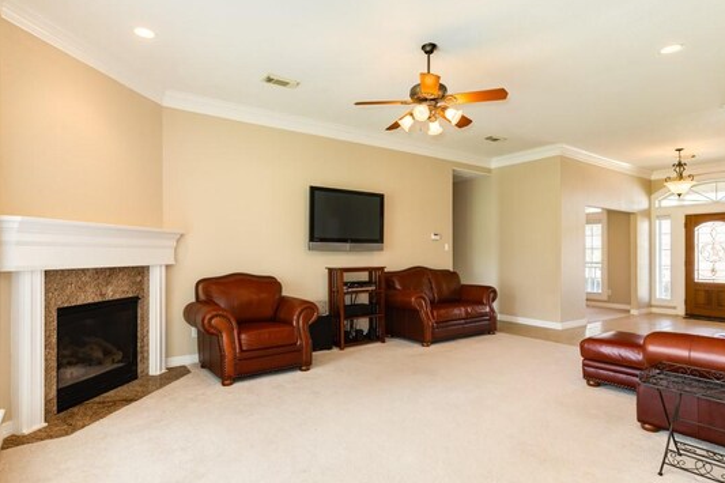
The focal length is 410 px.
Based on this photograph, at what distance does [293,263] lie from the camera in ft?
17.0

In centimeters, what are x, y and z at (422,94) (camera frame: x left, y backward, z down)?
(-46, -319, -113)

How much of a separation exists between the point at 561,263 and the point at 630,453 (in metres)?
4.39

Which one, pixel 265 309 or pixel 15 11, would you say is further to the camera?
pixel 265 309

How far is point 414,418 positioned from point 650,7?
129 inches

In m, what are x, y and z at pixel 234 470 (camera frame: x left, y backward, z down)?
(0.71, -2.25, 1.26)

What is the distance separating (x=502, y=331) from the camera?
6.16 metres

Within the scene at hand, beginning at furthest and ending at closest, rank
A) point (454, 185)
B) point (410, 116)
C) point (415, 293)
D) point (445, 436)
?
point (454, 185)
point (415, 293)
point (410, 116)
point (445, 436)

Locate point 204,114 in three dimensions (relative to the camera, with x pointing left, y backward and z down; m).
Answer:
(1.73, -4.58, -1.39)

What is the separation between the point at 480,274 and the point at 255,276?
4.56 meters

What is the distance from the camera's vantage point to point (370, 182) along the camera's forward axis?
5.90 metres

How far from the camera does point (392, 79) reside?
4.01m

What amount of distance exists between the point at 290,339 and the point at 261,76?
2.54 meters

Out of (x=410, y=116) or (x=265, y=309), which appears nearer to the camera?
(x=410, y=116)

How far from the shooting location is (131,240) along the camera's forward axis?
3641 mm

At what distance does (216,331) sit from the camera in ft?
12.0

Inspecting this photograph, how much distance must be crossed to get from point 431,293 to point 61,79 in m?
4.66

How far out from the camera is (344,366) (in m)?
4.28

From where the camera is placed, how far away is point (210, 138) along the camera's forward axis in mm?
4612

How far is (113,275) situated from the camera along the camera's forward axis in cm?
367

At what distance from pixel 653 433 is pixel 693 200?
7139 mm

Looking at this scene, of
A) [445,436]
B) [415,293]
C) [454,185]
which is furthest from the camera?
[454,185]

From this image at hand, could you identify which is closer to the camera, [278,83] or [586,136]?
[278,83]
